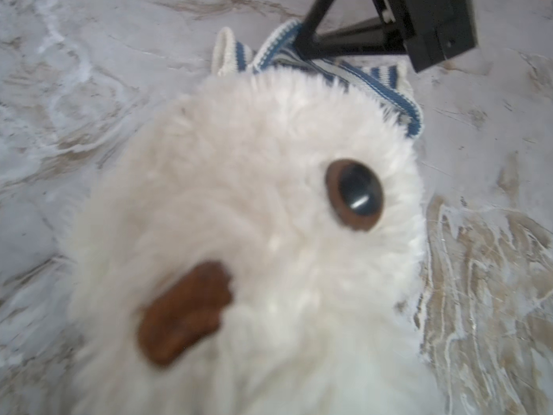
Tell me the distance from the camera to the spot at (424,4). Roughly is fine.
The depth is 5 inches.

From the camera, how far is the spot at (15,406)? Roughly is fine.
It's roughly 6 inches from the lens.

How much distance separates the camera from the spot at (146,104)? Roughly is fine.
I'd say 9 inches.

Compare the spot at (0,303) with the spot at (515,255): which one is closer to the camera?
It looks like the spot at (0,303) is nearer.

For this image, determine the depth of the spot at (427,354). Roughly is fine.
Depth: 8 inches.

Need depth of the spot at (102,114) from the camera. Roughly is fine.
8 inches, roughly.

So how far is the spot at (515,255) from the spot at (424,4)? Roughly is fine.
Around 9 inches.

